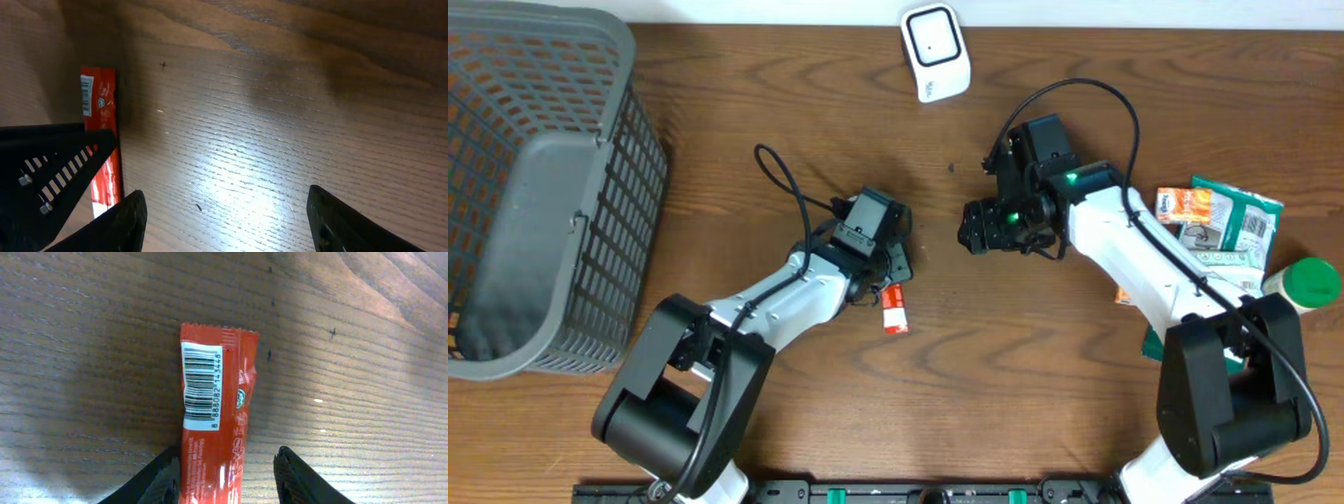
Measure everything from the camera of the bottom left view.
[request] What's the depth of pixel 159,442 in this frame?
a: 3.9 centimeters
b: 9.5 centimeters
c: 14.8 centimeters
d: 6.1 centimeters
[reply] b
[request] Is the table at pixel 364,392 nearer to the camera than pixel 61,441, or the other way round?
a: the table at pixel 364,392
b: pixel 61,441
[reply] b
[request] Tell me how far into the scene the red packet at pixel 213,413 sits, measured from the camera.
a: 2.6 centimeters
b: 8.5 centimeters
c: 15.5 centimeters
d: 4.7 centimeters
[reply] b
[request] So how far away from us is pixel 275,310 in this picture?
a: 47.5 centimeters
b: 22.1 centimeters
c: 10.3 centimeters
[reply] c
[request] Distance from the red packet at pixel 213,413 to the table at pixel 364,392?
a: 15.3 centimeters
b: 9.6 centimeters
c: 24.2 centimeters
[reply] b
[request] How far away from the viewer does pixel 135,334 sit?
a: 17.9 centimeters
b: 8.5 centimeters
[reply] b
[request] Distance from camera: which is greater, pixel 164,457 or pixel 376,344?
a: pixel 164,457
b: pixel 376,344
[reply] b
